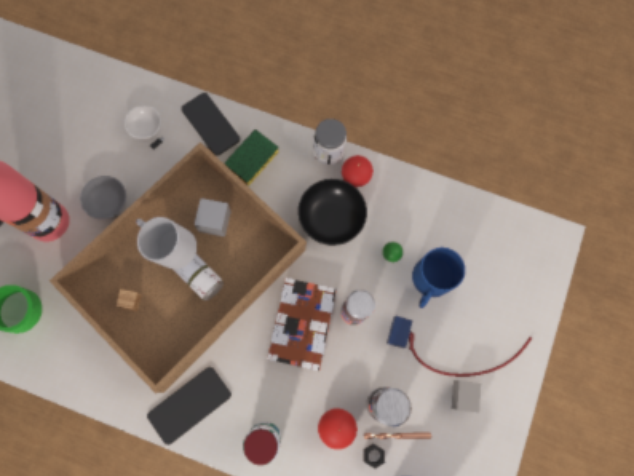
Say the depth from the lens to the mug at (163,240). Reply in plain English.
The camera is separated from the mug at (163,240) by 111.1 cm.
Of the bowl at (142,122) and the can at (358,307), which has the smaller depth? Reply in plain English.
Of the bowl at (142,122) and the can at (358,307), the lower depth value goes to the can.
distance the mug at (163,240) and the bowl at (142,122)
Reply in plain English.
A straight line from the mug at (163,240) to the bowl at (142,122) would be 29.4 cm long.
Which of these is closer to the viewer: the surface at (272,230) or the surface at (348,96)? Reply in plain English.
Of the surface at (272,230) and the surface at (348,96), the one in front from the camera's view is the surface at (272,230).
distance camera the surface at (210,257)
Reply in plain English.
The scene depth at the surface at (210,257) is 116.2 cm.
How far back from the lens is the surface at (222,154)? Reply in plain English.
In this image, the depth of the surface at (222,154) is roughly 122.3 cm.
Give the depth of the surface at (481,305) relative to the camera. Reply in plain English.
The distance between the lens and the surface at (481,305) is 116.3 cm.
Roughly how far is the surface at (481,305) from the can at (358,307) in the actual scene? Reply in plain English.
The distance of the surface at (481,305) from the can at (358,307) is about 29.9 cm.
